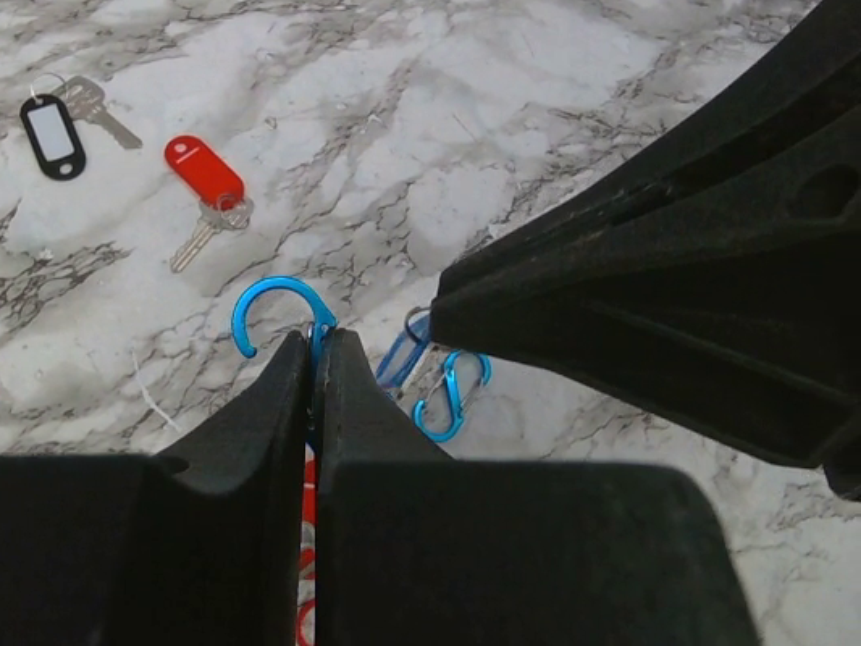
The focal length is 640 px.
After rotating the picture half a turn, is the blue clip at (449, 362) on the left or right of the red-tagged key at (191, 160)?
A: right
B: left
B
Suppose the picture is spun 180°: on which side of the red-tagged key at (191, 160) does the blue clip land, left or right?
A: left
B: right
A
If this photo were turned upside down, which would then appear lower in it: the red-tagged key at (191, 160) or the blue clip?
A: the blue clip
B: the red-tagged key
B
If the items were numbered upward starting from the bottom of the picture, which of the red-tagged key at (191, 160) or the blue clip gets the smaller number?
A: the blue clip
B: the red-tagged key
A
